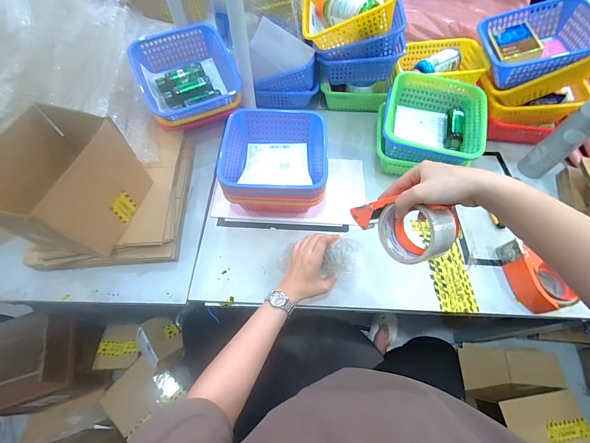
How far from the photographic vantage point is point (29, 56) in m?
0.580

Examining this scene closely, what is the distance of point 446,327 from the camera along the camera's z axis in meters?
1.224

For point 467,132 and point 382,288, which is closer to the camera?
point 382,288

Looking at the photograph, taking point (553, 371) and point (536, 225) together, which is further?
point (553, 371)

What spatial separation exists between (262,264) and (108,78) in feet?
2.037

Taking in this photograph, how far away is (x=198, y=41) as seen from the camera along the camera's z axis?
0.718 meters

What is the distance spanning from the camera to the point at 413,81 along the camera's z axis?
692 millimetres

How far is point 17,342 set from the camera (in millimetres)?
1028

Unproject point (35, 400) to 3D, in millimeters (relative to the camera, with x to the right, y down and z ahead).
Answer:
(-1001, 690, 1043)

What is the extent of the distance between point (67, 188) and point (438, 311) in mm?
706

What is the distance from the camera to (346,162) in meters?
0.743

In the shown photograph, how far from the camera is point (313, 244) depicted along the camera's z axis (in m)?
0.483

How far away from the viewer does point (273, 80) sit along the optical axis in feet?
2.407

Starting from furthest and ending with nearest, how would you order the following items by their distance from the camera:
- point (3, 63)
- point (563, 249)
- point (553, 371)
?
point (553, 371) > point (3, 63) > point (563, 249)

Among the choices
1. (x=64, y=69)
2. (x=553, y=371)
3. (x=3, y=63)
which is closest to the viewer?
(x=3, y=63)

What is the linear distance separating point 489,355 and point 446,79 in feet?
3.626

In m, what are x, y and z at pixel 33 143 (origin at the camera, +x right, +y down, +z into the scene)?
(-0.483, -0.144, 0.501)

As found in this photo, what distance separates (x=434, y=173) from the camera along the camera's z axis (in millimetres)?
327

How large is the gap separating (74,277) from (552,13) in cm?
128.5

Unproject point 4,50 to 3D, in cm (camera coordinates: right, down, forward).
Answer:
(-57.2, -33.7, 53.4)

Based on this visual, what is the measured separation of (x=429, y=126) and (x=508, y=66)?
0.197 metres

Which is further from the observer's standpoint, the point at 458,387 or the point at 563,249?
the point at 458,387

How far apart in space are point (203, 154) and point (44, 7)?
0.442m
